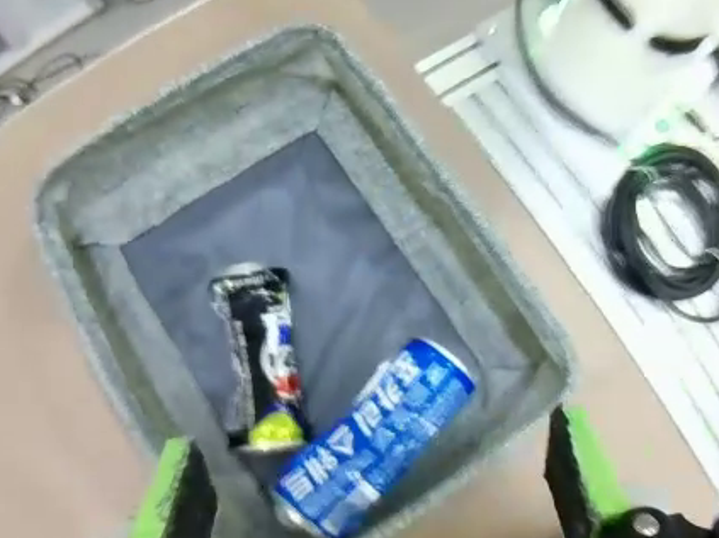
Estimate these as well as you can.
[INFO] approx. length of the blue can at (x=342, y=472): 0.128 m
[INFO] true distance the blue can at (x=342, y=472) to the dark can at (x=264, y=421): 0.052 m
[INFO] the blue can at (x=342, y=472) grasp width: 0.047 m
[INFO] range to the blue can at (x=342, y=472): 0.329 m
